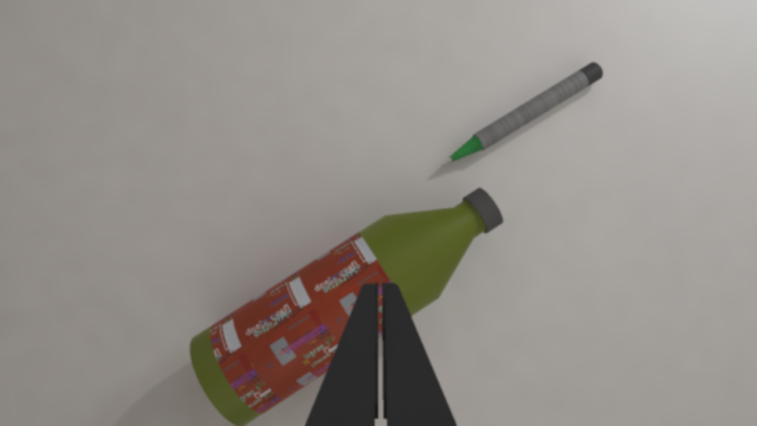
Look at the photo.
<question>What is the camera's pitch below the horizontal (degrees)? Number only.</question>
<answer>84</answer>
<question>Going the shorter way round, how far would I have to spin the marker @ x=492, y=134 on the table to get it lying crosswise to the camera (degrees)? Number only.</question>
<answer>32</answer>
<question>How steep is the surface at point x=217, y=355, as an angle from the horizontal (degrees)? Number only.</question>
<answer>26</answer>
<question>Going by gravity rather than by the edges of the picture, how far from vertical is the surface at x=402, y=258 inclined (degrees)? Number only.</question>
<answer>85</answer>
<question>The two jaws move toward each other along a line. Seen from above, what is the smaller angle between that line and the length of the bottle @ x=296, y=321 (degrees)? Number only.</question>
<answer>32</answer>
